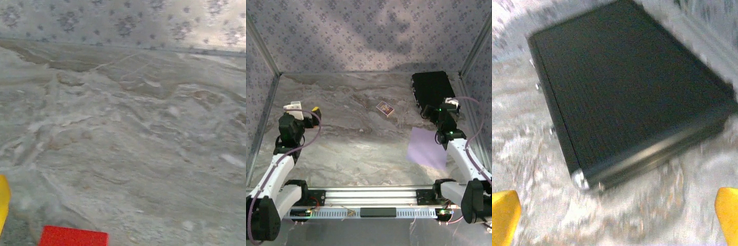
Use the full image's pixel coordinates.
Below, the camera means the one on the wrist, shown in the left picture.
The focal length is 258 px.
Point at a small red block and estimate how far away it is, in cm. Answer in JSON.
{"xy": [72, 238], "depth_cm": 22.9}
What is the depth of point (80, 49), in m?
0.507
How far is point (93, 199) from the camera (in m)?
0.287
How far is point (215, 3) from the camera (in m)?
0.491
